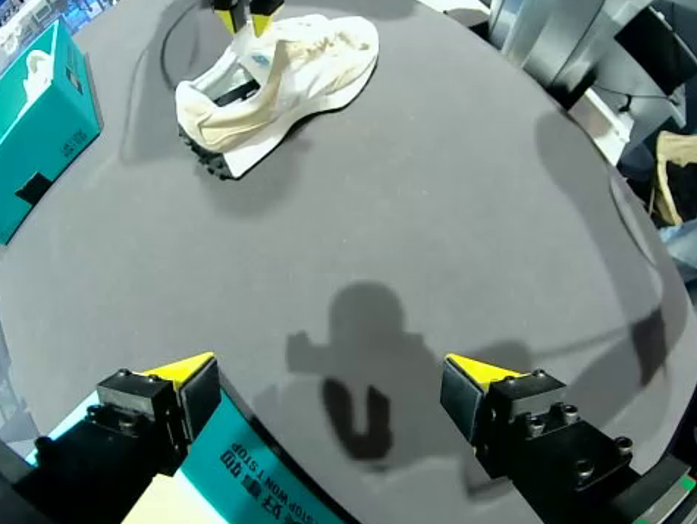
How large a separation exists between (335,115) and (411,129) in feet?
0.312

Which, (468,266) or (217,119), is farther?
(468,266)

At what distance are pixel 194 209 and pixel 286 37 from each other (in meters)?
0.211

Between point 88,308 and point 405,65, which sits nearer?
point 88,308

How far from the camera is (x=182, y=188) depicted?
0.325 meters

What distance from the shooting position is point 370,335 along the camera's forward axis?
29.3 cm

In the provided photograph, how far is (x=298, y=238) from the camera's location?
31.4 cm

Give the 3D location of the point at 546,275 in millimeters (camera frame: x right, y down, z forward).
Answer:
(230, 18, 309)

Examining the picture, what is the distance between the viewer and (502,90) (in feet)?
1.218

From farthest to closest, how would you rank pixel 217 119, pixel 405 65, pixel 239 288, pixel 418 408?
pixel 405 65, pixel 239 288, pixel 418 408, pixel 217 119

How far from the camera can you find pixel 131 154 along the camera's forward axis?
1.104 feet

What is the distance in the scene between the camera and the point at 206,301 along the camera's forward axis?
296 mm

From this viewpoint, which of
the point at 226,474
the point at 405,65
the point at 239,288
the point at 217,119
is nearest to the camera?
the point at 226,474

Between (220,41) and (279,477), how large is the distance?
0.602 m

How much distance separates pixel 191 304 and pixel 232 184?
0.141 meters

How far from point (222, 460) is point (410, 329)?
8.12 inches

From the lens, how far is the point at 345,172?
33.2 centimetres

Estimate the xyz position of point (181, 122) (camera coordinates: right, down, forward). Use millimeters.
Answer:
(-163, -134, 249)

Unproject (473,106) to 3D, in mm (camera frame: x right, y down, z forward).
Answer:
(171, -210, 360)

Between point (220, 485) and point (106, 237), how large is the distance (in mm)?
327

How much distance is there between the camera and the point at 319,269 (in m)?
0.307

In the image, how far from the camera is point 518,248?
316 mm
